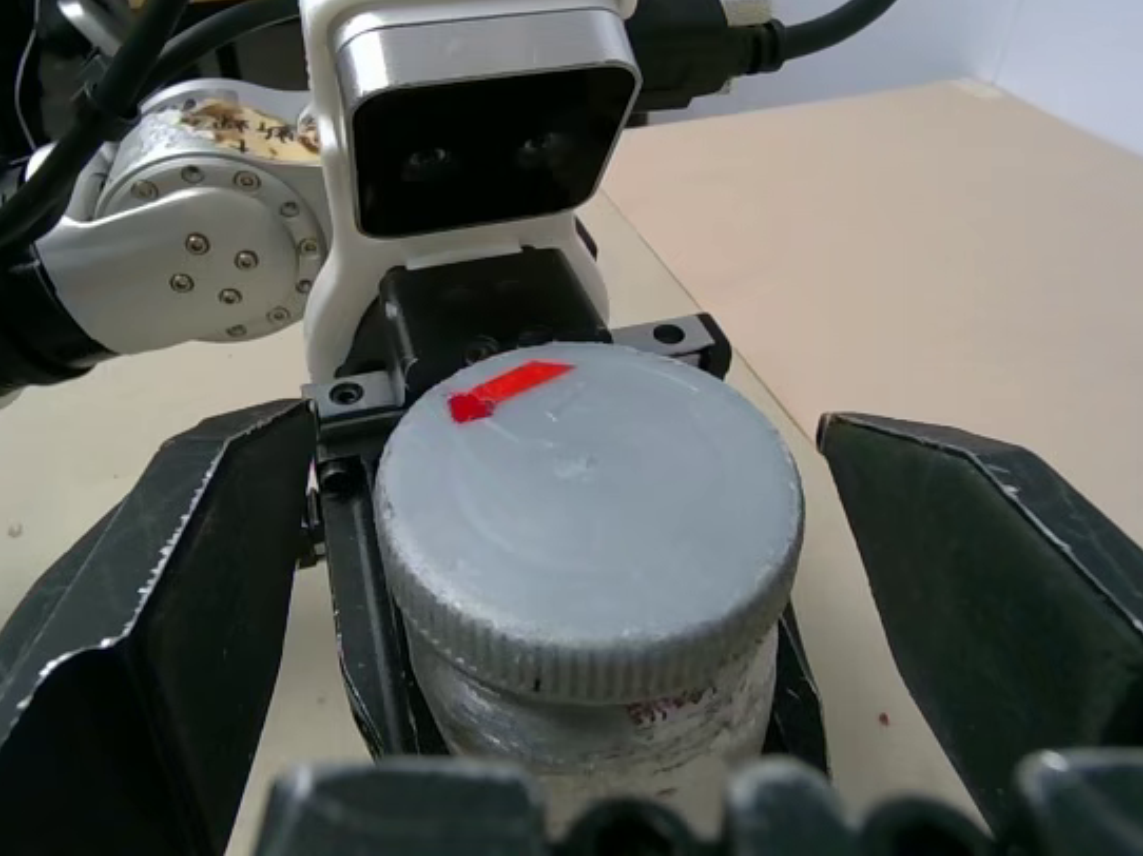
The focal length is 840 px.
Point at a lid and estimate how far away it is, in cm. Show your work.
Pixel: (583, 498)
Edge pixels: (378, 522), (800, 522)
Size in the image = 800 - 378 = 422 px
Physical size ≈ 4.1 cm
Distance from the camera = focal length × physical size / size in the image = 840 × 4.1 / 422 = 8.2 cm
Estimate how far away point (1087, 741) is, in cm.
6.2
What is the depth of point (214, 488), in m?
0.071
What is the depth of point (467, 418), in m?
0.094
